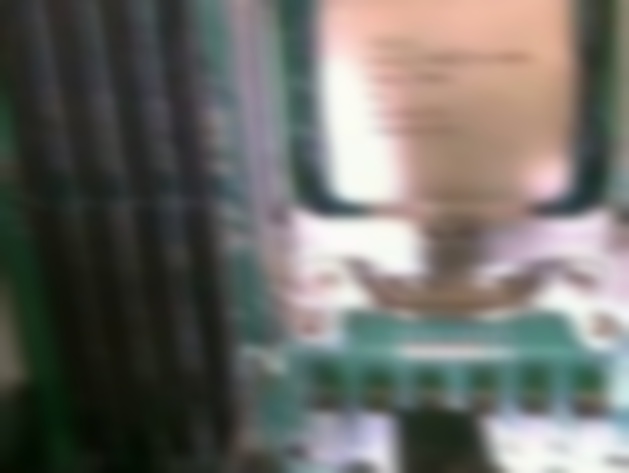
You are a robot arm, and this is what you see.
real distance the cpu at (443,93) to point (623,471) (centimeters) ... 9.0
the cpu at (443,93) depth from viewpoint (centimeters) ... 15.3
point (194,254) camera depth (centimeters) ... 17.9
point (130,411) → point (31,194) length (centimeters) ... 5.2
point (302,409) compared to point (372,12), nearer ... point (372,12)
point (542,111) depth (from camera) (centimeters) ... 15.1
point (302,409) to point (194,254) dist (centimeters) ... 4.2
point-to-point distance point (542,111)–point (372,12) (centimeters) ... 3.3
